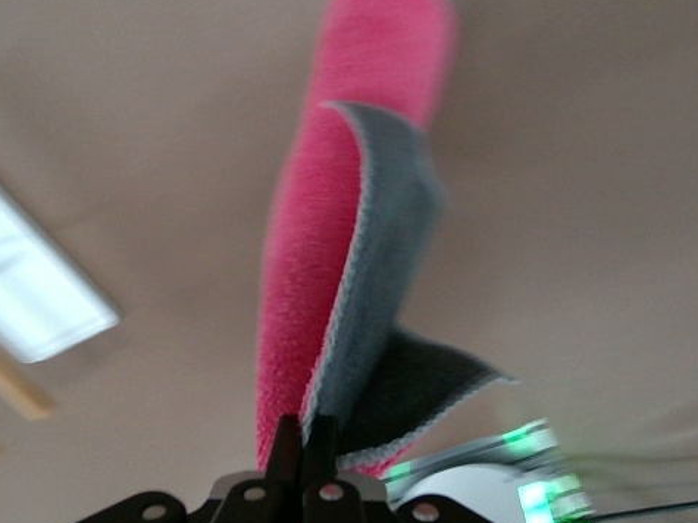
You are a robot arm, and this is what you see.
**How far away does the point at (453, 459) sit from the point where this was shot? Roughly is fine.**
0.62 m

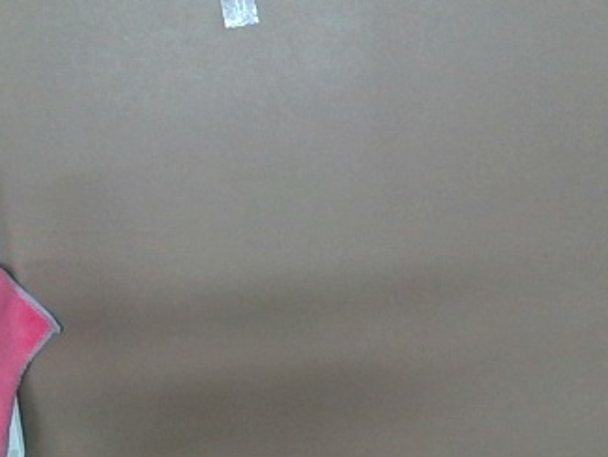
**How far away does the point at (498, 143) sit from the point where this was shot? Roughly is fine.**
0.54 m

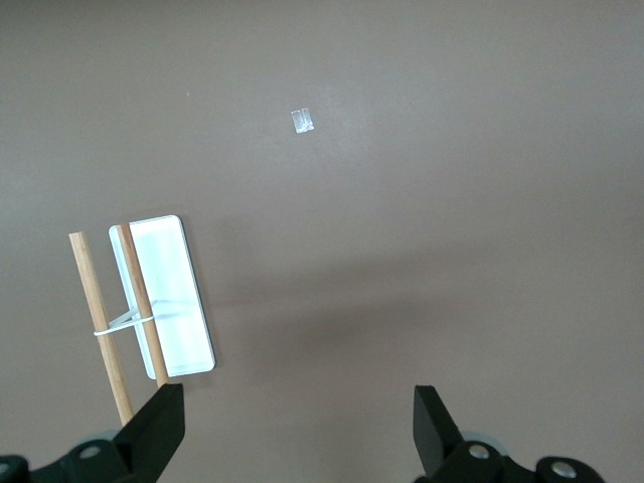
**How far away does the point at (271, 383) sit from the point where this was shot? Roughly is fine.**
0.59 m

